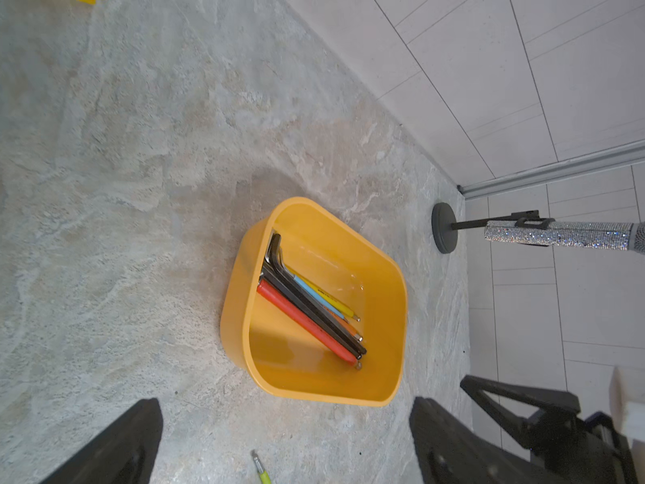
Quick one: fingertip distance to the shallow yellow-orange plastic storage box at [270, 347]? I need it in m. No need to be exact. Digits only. 0.19
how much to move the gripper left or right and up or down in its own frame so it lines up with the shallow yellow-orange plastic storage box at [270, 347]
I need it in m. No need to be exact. 0.02 left and 0.12 down
